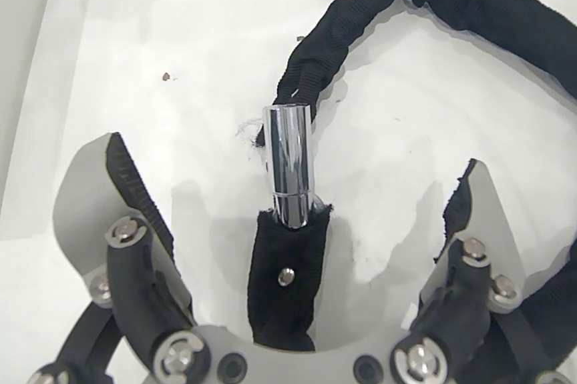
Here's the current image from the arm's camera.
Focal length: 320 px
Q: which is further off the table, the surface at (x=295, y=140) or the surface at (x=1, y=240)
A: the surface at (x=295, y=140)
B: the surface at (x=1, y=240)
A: A: the surface at (x=295, y=140)
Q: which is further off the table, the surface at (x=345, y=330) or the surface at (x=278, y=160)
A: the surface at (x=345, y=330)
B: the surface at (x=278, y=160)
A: B: the surface at (x=278, y=160)
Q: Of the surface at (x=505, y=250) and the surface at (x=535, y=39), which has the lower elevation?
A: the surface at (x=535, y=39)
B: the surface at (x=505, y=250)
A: A: the surface at (x=535, y=39)
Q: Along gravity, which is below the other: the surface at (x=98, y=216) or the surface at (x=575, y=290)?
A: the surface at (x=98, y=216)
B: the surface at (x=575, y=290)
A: B: the surface at (x=575, y=290)
